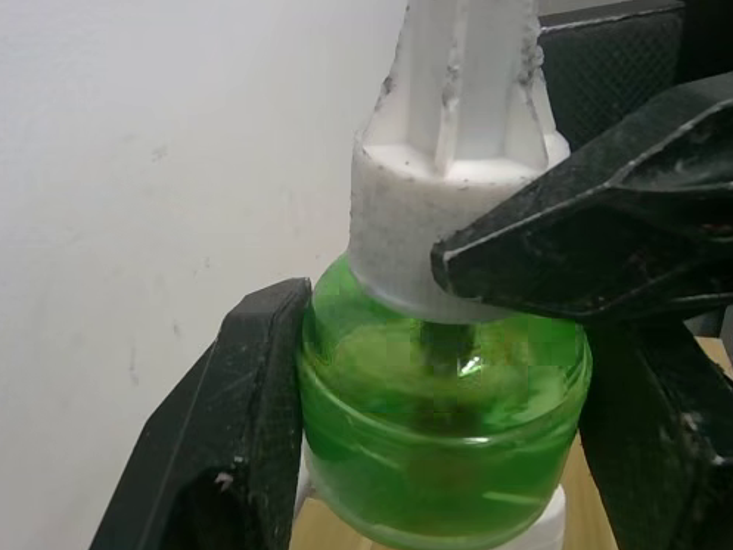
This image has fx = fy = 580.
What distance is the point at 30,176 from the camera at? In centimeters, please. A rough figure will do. 21 cm
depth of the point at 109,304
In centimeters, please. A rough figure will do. 25 cm
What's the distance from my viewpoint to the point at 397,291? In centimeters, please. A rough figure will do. 6 cm
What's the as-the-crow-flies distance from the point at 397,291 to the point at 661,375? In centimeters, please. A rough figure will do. 3 cm
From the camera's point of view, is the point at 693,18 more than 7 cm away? yes
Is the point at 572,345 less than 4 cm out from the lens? no
